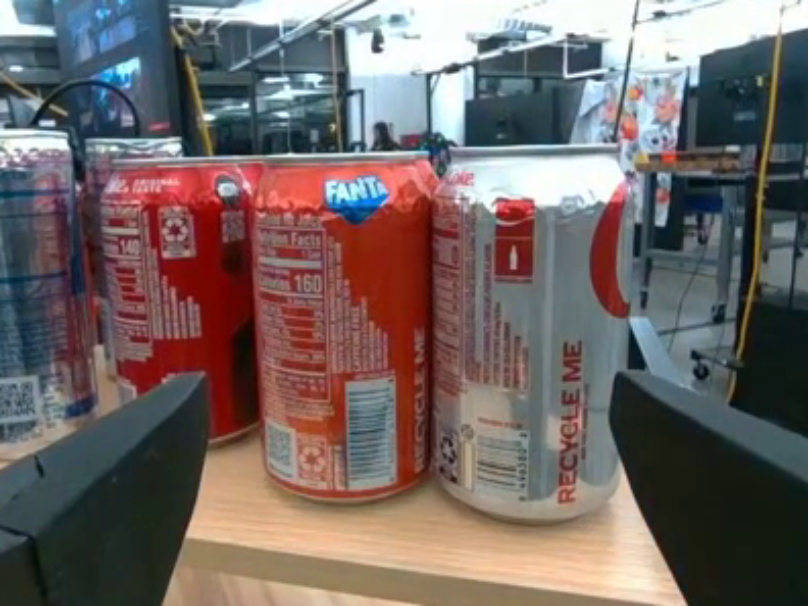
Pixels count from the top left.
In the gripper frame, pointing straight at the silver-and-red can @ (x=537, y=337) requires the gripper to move down.
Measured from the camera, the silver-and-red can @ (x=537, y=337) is 203 millimeters away.
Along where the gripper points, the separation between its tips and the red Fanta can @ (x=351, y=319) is 106 millimeters.
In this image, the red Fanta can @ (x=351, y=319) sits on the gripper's left.
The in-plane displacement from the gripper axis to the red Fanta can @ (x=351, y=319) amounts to 12 millimeters left and 33 millimeters down.
